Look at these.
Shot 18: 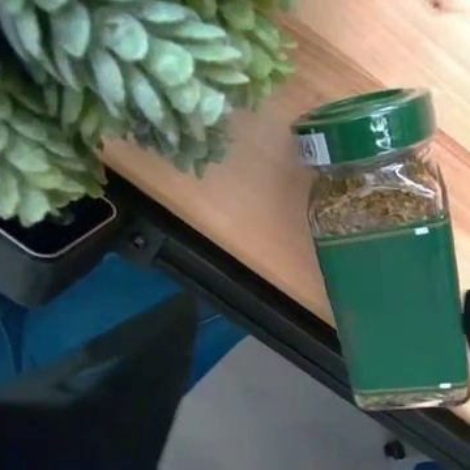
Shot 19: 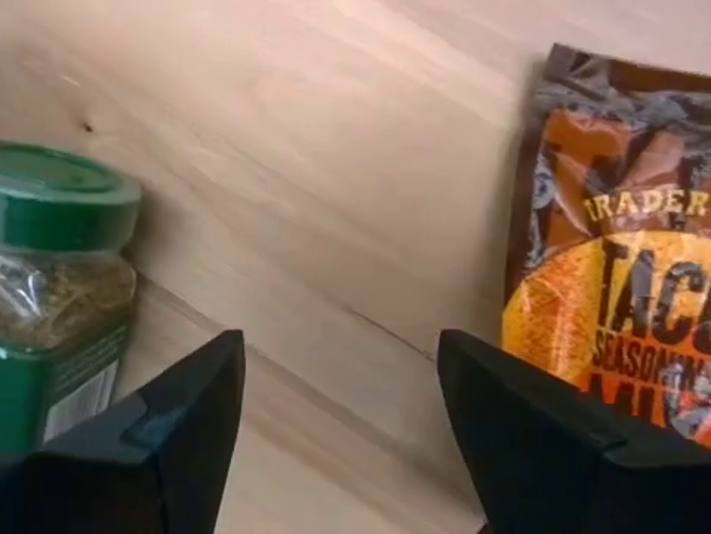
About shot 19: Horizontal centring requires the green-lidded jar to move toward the right.
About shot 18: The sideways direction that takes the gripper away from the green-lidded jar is left.
